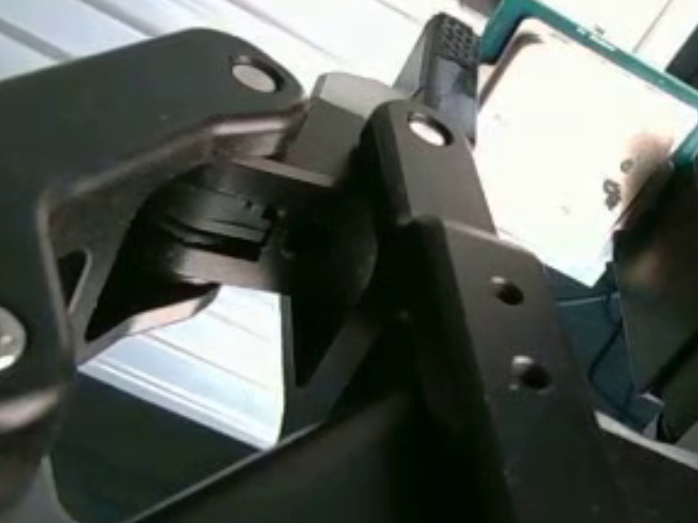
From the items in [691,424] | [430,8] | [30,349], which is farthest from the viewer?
[430,8]

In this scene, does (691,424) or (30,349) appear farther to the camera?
(691,424)

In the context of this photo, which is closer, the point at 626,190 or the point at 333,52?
the point at 626,190

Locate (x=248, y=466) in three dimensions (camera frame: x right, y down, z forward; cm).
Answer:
(-0.7, 1.6, 7.5)

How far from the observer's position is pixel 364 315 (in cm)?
10.2

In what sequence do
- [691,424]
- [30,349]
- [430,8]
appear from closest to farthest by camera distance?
[30,349] → [691,424] → [430,8]

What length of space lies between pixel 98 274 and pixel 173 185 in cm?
1.4

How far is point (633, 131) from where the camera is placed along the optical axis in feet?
0.476

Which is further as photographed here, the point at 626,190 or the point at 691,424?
the point at 626,190

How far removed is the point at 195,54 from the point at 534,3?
0.178 ft

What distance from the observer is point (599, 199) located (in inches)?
5.96

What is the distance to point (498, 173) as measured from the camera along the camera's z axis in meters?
0.150

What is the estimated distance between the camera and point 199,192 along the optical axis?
10.9 centimetres

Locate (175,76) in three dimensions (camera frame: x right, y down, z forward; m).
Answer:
(-0.018, -0.019, 0.106)

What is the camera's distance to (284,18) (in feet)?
1.674

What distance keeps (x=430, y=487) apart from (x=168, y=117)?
46 millimetres

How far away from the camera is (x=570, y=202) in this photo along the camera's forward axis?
0.152m

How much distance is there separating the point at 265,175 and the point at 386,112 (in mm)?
17

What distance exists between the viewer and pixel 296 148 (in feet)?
0.377

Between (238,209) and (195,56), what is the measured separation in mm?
17

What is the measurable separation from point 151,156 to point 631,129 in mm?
80

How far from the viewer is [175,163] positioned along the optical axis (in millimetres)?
99

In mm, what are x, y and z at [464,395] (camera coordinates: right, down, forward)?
(9, 11, 77)
